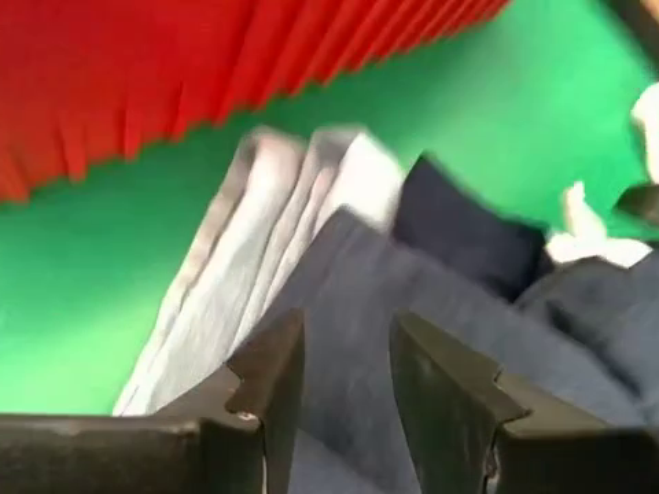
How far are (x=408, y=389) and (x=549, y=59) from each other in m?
0.51

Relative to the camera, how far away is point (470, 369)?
7.4 centimetres

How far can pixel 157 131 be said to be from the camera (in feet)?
0.86

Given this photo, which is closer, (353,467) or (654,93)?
(353,467)

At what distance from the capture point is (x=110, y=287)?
0.774 feet

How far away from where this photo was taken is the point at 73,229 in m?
0.24

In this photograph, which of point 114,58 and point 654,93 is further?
point 654,93

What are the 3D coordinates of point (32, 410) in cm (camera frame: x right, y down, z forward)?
(-14.4, 8.0, 20.1)

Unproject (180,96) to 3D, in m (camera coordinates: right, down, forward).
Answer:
(-0.082, -0.083, 0.238)

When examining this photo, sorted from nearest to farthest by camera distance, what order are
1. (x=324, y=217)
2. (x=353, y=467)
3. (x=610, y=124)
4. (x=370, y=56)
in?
(x=353, y=467)
(x=324, y=217)
(x=370, y=56)
(x=610, y=124)

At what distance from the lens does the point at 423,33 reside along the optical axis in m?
0.38

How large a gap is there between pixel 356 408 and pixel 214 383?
126 mm

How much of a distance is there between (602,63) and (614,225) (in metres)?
0.22

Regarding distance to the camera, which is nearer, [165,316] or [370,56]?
[165,316]

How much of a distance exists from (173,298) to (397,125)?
22.7cm

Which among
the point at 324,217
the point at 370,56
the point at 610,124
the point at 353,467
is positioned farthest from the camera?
the point at 610,124

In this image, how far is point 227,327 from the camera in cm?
21.2

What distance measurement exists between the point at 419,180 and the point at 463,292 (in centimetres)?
9.9

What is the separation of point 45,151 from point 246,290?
12.3cm

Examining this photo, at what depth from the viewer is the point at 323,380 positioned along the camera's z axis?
0.602ft

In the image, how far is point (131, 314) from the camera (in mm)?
235

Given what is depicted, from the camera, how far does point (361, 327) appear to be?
7.54 inches

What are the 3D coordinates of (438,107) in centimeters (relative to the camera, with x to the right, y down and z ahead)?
(9.3, -12.0, 39.3)
